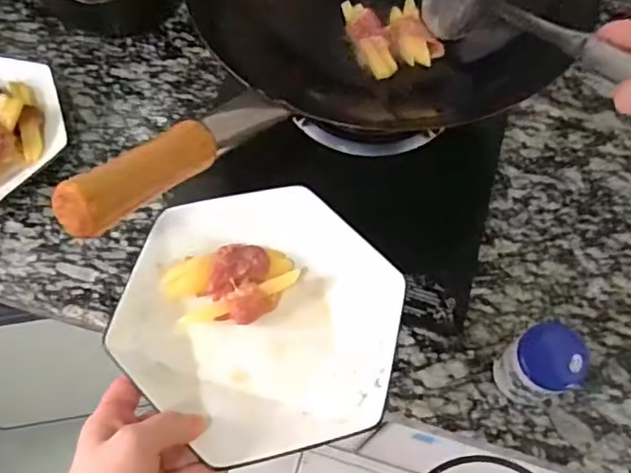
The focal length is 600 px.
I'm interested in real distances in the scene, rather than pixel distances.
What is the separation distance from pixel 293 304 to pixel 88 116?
0.386 meters

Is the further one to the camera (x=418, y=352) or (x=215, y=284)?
(x=418, y=352)

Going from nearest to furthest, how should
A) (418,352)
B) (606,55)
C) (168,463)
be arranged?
(168,463) → (606,55) → (418,352)

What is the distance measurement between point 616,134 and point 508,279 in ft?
0.745

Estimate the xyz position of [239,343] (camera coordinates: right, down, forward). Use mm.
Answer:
(-55, 77, 429)

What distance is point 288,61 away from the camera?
65.5 cm

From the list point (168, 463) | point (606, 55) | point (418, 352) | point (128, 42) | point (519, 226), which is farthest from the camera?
point (128, 42)

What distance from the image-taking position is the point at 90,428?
1.143 feet

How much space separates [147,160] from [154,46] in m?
0.424

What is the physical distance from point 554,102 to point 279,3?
0.335 metres

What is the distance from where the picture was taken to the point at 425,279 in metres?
0.596

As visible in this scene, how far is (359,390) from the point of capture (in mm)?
407

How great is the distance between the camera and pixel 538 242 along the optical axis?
0.632 meters

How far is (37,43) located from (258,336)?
20.33 inches

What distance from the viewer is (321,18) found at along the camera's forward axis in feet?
2.089

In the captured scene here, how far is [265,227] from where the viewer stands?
461mm

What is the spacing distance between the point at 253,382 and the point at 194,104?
38.6 cm

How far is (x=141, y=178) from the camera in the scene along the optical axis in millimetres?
351

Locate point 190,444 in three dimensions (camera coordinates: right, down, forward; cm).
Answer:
(-7.8, 13.0, 36.7)

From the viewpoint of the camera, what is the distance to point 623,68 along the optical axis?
40.8cm

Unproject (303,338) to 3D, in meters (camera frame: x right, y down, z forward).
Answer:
(-0.009, 0.075, 0.435)

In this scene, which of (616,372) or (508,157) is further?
(508,157)

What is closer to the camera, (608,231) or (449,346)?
(449,346)
